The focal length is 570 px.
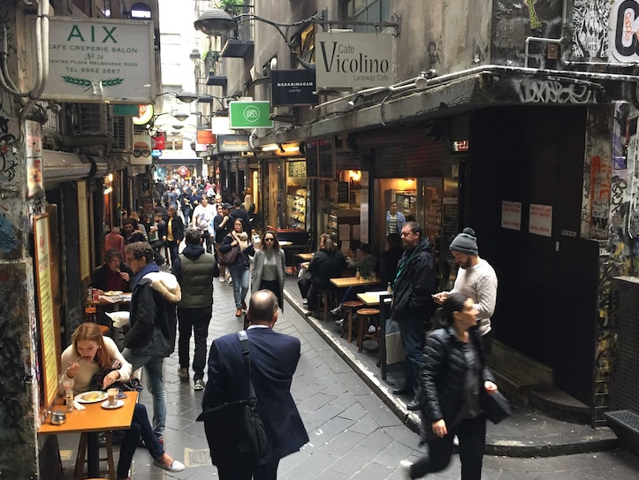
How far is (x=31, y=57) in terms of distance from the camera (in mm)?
3842

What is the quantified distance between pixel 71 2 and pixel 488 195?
586 centimetres

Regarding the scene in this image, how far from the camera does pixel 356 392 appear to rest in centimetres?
721

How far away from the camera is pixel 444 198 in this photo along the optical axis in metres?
8.09

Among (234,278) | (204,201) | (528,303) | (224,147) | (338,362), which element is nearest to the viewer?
(528,303)

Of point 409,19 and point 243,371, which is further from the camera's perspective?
point 409,19

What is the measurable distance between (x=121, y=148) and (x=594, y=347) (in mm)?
9797

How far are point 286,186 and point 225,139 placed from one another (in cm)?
331

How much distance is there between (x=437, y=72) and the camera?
710 cm

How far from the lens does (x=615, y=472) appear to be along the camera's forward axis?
17.4ft

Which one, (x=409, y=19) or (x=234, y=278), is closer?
(x=409, y=19)

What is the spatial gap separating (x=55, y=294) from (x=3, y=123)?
3.50 m

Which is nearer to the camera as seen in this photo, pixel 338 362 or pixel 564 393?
pixel 564 393

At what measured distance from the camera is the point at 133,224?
12.9 metres

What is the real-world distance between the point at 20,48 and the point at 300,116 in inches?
436

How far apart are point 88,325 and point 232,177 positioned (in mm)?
28411

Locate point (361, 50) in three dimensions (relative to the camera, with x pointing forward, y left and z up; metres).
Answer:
(7.76, -0.56, 2.58)

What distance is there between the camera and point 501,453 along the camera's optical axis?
5.58 m

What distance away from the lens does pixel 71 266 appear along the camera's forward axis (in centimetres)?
841

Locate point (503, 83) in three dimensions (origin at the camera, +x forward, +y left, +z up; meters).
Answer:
(5.59, -1.78, 1.52)

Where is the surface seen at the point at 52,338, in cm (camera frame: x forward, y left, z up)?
(442, 211, -77)

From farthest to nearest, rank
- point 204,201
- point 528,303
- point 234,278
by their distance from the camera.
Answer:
point 204,201 → point 234,278 → point 528,303

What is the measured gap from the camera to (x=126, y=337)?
5.40 meters
